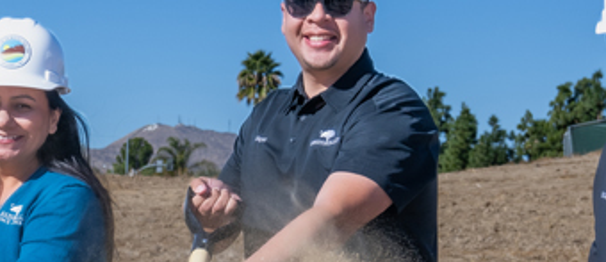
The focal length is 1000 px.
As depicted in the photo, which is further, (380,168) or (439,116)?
(439,116)

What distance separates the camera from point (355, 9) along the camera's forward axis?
117 inches

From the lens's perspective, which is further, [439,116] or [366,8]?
[439,116]

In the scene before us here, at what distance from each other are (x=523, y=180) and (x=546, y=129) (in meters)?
33.0

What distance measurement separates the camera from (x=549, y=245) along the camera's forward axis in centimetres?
1224

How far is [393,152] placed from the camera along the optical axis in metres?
2.64

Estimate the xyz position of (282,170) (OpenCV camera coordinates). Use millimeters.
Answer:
(-60, 117, 2957)

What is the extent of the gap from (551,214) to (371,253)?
11808mm

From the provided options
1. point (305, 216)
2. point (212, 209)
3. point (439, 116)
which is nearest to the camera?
point (305, 216)

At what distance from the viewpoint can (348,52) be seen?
297 cm

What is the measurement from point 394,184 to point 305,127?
419 mm

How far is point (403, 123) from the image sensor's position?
269cm

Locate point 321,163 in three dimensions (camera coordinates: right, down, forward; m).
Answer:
(0.05, 0.09, 2.79)

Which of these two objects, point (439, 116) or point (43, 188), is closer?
point (43, 188)

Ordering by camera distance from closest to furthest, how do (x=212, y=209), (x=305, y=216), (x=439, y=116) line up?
1. (x=305, y=216)
2. (x=212, y=209)
3. (x=439, y=116)

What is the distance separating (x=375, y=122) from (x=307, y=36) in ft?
1.36

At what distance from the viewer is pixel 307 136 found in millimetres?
2908

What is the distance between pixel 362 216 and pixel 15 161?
3.53ft

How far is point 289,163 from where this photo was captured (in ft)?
9.61

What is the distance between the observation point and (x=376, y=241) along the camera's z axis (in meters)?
2.78

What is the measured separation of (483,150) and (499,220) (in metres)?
37.8

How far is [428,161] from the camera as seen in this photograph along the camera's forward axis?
2.75m

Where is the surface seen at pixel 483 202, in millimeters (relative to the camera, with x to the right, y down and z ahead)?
(2878, 1132, 15701)
